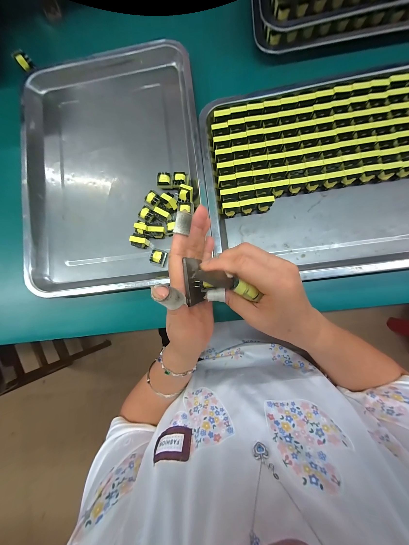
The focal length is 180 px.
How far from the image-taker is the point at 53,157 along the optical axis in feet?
1.013

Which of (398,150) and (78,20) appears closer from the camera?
(398,150)

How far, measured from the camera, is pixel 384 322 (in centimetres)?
106.1

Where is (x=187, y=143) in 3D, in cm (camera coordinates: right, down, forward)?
(-2.8, -20.6, 28.5)

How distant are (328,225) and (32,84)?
0.545m

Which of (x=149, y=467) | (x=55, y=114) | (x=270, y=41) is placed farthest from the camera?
(x=55, y=114)

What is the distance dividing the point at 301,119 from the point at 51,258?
1.450 ft

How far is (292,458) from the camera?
0.161 metres

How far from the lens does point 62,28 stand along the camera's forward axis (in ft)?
1.073

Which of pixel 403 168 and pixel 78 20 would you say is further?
pixel 78 20

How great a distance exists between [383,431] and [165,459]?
226 mm

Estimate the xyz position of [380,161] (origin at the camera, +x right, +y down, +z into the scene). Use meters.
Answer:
(0.241, -0.152, 0.244)

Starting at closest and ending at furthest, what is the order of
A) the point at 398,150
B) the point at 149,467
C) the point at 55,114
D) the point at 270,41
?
the point at 149,467, the point at 398,150, the point at 270,41, the point at 55,114

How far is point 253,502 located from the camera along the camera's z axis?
0.468 ft

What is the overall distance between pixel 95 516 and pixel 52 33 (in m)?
0.705

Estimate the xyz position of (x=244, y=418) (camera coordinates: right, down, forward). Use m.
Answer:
(0.046, 0.166, 0.204)

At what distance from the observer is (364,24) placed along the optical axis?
0.887 ft

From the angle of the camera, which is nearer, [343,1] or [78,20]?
[343,1]

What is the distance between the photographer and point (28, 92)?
0.305 meters

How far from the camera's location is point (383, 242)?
9.92 inches

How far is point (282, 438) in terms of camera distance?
0.584 ft

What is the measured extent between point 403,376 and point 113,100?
608 millimetres

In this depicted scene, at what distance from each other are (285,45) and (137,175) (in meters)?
0.311
